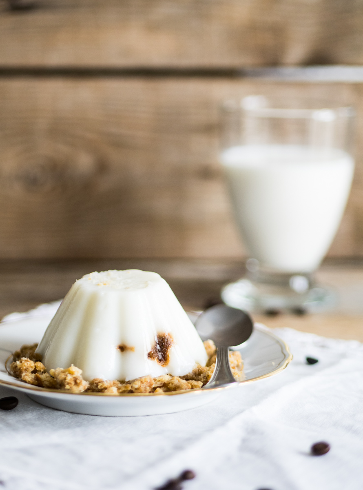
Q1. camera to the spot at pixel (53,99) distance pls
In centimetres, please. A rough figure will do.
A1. 59

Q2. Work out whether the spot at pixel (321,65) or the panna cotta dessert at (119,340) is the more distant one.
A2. spot at pixel (321,65)

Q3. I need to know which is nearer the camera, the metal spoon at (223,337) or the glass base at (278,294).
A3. metal spoon

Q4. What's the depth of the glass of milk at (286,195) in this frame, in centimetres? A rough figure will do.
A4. 51

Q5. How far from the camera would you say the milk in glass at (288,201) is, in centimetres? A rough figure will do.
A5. 51

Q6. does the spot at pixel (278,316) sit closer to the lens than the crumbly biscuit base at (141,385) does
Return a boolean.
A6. false

